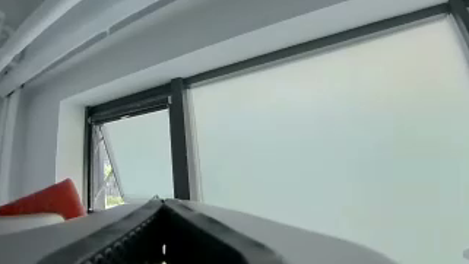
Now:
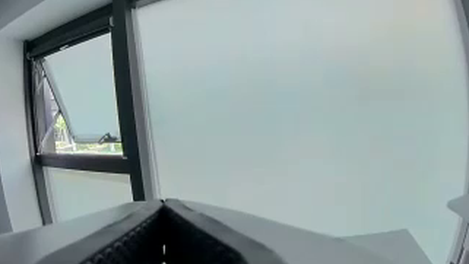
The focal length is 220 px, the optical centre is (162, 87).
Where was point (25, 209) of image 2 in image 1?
hidden
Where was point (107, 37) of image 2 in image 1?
[165, 112]
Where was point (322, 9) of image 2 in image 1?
[351, 90]
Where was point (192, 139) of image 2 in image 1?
[239, 205]
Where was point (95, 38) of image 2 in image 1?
[154, 112]
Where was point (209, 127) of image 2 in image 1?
[255, 195]
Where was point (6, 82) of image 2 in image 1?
[69, 142]
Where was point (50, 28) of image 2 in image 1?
[112, 98]
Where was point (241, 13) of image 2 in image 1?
[282, 96]
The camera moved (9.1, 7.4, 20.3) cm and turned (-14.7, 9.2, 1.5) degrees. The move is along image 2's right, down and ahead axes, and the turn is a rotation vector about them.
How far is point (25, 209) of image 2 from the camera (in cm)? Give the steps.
In image 1: hidden, so can't triangulate
Depth ≈ 123.9 cm
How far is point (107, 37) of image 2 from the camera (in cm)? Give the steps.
In image 1: (165, 112)
Lens distortion: small
With the camera's turn undone = (165, 112) rotated by (14.7, -9.2, -1.5) degrees = (129, 55)
Disparity in x = 129 − 107 = 22 px
Pixels from centre = 129 − 162 = -33 px
Depth = (focal length × move right − pixels from centre × move ahead) / disparity = (220 × 9.1 − (-33) × 20.3) / 22 = (2002 − (-669.9)) / 22 = 2671.9 / 22 = 121.5 cm
